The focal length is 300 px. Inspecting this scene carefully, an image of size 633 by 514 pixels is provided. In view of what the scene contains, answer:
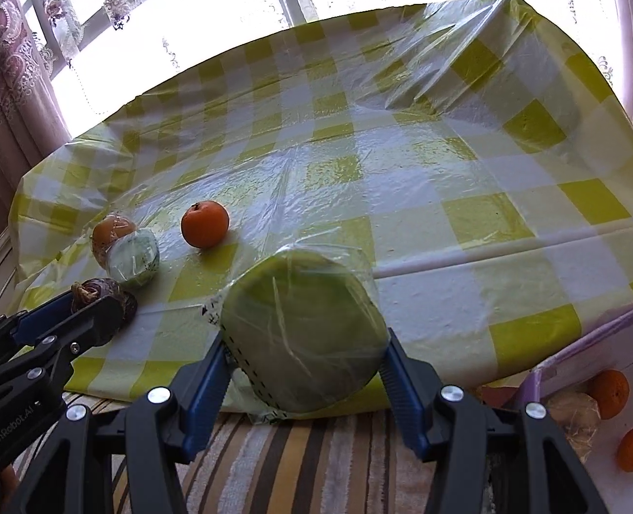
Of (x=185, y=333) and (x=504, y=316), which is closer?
(x=504, y=316)

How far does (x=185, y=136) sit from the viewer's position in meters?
0.542

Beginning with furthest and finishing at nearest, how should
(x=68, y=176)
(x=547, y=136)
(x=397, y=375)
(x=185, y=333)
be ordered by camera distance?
(x=68, y=176) > (x=547, y=136) > (x=185, y=333) > (x=397, y=375)

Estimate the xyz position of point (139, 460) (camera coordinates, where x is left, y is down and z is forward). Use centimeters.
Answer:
(4.0, 4.6, 4.8)

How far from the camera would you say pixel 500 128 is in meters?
0.266

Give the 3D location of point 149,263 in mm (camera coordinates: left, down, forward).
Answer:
(148, 5, 238)

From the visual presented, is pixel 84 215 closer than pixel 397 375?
No

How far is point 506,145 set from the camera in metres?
0.249

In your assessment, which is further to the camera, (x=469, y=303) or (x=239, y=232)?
(x=239, y=232)

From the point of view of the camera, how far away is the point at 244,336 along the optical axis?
10.1 centimetres

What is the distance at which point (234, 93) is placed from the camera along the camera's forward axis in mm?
539

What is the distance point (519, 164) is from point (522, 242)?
0.107 metres

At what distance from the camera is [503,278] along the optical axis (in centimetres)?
15.3

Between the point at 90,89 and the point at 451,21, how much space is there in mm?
858

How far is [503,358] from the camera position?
12.3cm

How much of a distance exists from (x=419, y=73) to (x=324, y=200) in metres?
0.271

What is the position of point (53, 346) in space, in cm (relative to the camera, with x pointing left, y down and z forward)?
(11.1, 3.7, 8.7)

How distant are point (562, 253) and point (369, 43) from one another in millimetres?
516

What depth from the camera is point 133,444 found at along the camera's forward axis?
52 millimetres

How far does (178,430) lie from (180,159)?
0.563 meters

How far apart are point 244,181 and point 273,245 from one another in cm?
14.3

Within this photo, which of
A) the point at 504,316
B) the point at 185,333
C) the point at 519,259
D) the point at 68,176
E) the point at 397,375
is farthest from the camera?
the point at 68,176

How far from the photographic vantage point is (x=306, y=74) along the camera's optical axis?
49.5cm
